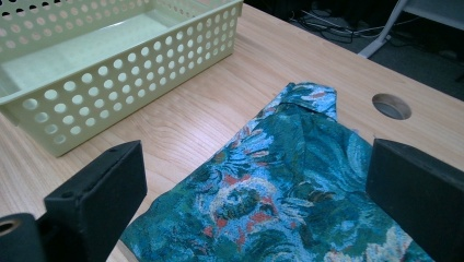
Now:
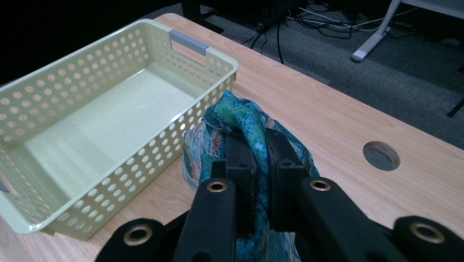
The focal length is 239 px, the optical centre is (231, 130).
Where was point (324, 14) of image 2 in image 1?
[326, 19]
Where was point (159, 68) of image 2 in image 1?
[159, 15]
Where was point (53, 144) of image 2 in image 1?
[34, 68]
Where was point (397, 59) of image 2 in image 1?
[397, 66]
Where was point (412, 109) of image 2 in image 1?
hidden
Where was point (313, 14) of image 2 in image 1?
[316, 18]
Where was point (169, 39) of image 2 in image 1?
out of view
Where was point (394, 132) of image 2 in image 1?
[405, 88]
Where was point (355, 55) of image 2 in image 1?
hidden
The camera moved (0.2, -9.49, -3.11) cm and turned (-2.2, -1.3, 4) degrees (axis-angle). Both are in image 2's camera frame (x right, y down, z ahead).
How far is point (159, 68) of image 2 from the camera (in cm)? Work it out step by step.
In image 1: (159, 15)
Lens distortion: small
Corrected for the turn = (159, 15) rotated by (2.2, 1.3, -4) degrees = (155, 10)
Shift in y = 10 − 68 = -58 px
Pixels from centre = 10 − 130 = -120 px
Depth = (focal length × move down − pixels from centre × move ahead) ÷ shift = (239 × (-9.49) − (-120) × (-3.11)) ÷ (-58) = (-2268.11 − 373.2) ÷ (-58) = -2641.31 ÷ (-58) = 45.5 cm
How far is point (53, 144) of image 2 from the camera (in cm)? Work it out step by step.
In image 1: (34, 68)
Lens distortion: small
Corrected for the turn = (34, 68) rotated by (2.2, 1.3, -4) degrees = (37, 73)
Shift in y = 73 − 144 = -71 px
Pixels from centre = 73 − 130 = -57 px
Depth = (focal length × move down − pixels from centre × move ahead) ÷ shift = (239 × (-9.49) − (-57) × (-3.11)) ÷ (-71) = (-2268.11 − 177.27) ÷ (-71) = -2445.38 ÷ (-71) = 34.4 cm
